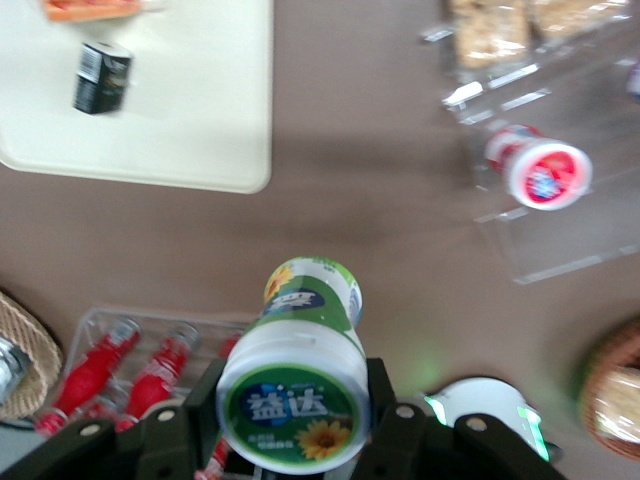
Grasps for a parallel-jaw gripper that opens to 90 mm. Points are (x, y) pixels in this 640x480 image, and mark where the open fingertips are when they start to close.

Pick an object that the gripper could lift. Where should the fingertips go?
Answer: [[104, 117], [106, 38]]

